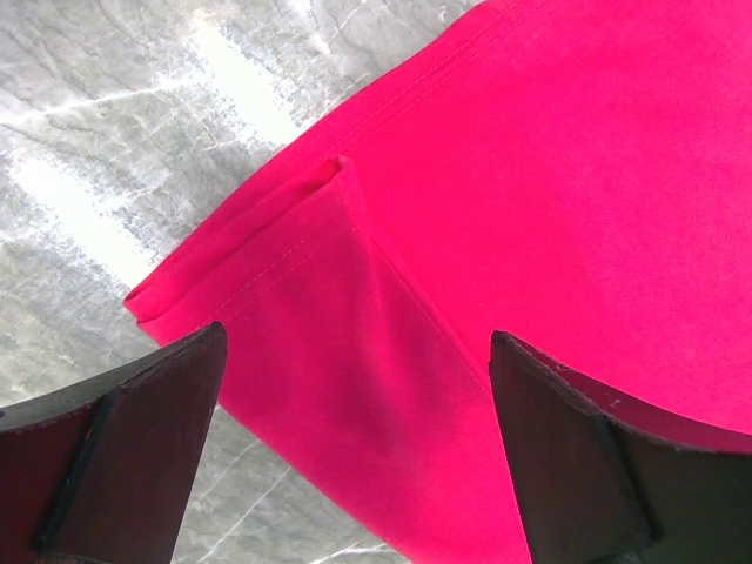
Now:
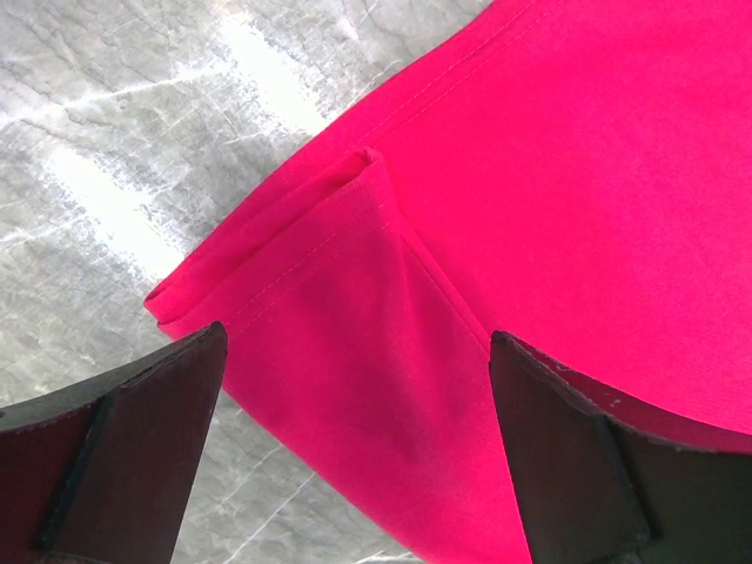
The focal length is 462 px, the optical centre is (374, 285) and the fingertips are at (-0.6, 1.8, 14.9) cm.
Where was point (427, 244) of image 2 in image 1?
[396, 246]
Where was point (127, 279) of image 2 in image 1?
[106, 279]
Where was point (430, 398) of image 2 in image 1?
[400, 393]
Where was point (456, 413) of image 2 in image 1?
[425, 406]
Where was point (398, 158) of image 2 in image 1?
[369, 164]
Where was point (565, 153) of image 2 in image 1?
[523, 162]
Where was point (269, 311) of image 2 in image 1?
[246, 311]
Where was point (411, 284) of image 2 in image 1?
[381, 284]
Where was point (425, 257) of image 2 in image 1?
[395, 258]
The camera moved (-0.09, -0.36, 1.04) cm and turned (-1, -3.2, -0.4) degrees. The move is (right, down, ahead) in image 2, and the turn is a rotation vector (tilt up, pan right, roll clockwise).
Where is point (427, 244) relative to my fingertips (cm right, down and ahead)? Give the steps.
Match in image 1: (396, 246)
Lens distortion: small
With the camera's turn undone = (396, 246) rotated by (1, 3.2, 0.4) degrees = (422, 238)
Disparity in y = 238 - 244 = -6 px, too small to triangulate
Depth: about 19.0 cm
Right of the camera = (x - centre x) * depth / focal length = (427 - 374) * 19.0 / 462 = 2.2 cm
Down from the camera = (y - centre y) * depth / focal length = (244 - 285) * 19.0 / 462 = -1.7 cm
Offset = (right, down, depth) - fingertips = (2.2, -1.7, 19.0) - (-0.6, 1.8, 14.9) = (2.8, -3.5, 4.1) cm
Between the fingers? no
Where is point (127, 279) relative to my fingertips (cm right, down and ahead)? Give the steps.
Match in image 1: (106, 279)
Lens distortion: small
With the camera's turn undone = (106, 279) rotated by (1, 3.2, 0.4) degrees = (139, 270)
Disparity in x = 139 - 127 = 12 px
Pixels from centre = 139 - 374 = -235 px
Depth = (focal length * move right - pixels from centre * move ahead) / disparity = (462 * (-0.09) - (-235) * 1.04) / 12 = (-41.58 - (-244.4)) / 12 = 202.82 / 12 = 16.9 cm
Right of the camera = (x - centre x) * depth / focal length = (127 - 374) * 16.9 / 462 = -9.0 cm
Down from the camera = (y - centre y) * depth / focal length = (279 - 285) * 16.9 / 462 = -0.2 cm
Offset = (right, down, depth) - fingertips = (-9.0, -0.2, 16.9) - (-0.6, 1.8, 14.9) = (-8.4, -2.0, 2.0) cm
Between the fingers? no
